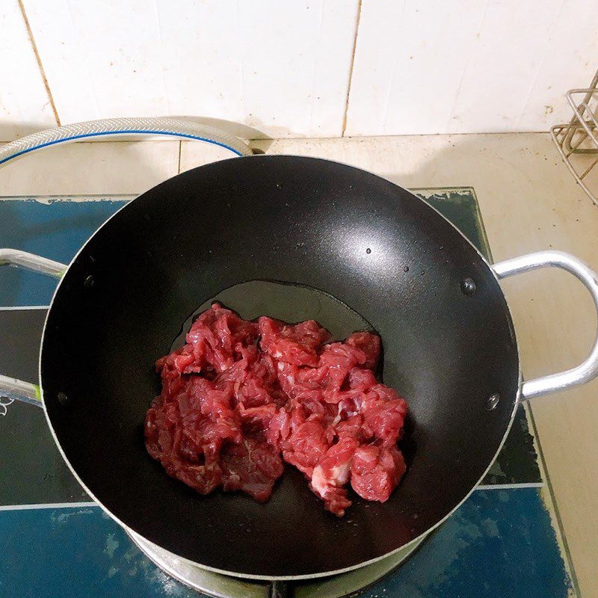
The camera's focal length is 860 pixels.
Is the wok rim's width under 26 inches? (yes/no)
yes
